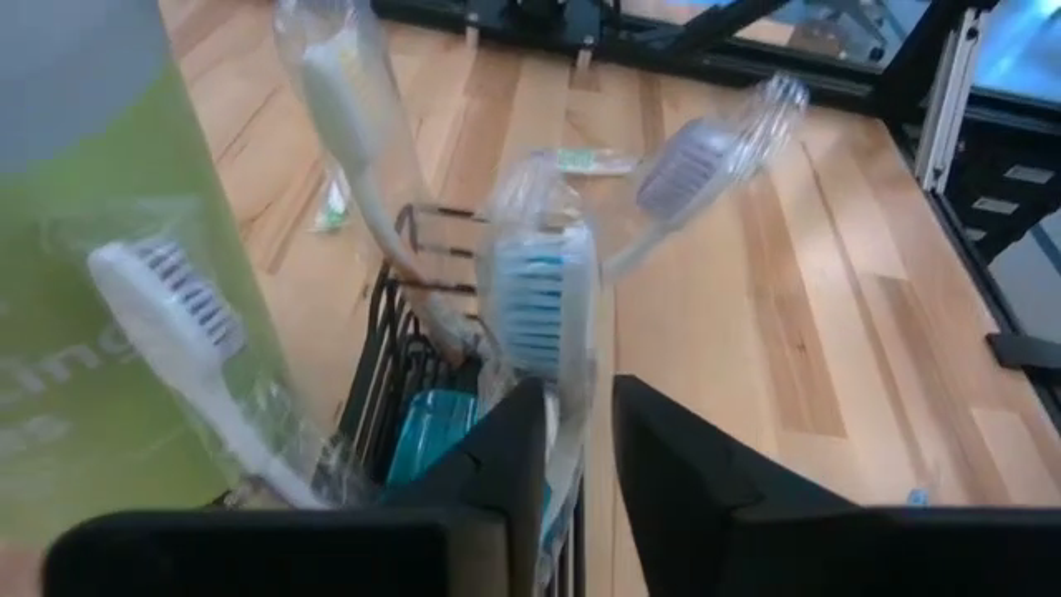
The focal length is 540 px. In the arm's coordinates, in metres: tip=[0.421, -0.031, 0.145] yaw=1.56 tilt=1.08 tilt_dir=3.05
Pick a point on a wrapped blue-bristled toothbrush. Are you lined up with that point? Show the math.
Wrapped blue-bristled toothbrush: pixel (539, 307)
Spot straight below the gripper: (507, 591)
Offset right in the picture ≈ -0.010 m (measured parallel to the ground, though from here the point appears right of the landing spot)
Offset up in the picture ≈ 0.017 m
Picture right, in the arm's axes = (cos(yaw), sin(yaw)) = (cos(1.56), sin(1.56)) = (0.011, 1.000)
Picture up, in the arm's axes = (-sin(yaw), cos(yaw)) = (-1.000, 0.011)
Move = offset right * picture right + offset up * picture up = -0.010 * (0.011, 1.000) + 0.017 * (-1.000, 0.011) = (-0.017, -0.010) m
Target = tip + move = (0.421, -0.031) + (-0.017, -0.010) = (0.404, -0.041) m
Length of the move = sqrt((-0.017)^2 + (-0.010)^2) = 0.01972 m
Lined up (within 0.02 m)? 0.01972 < 0.02, so yes
